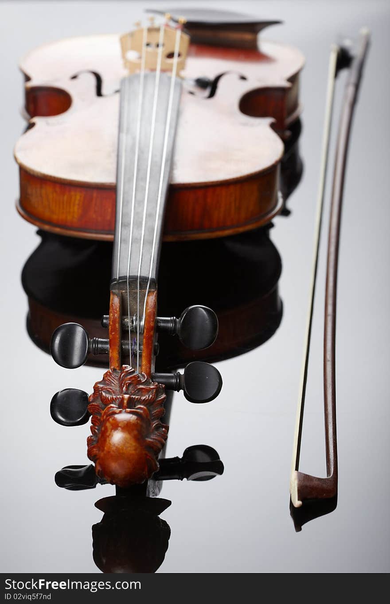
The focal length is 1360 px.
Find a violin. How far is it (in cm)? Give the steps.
Location: (149, 196)
Opposite edges: (113, 482), (178, 18)
Size in pixels = sqrt((178 - 113)**2 + (482 - 18)**2) = 469 px
Actual size ~ 26.2 cm
Distance = focal length * actual size / size in pixels = 1360 * 26.2 / 469 = 76.0 cm
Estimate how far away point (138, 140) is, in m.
0.765
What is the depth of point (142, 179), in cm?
72.4
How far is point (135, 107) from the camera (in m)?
0.824
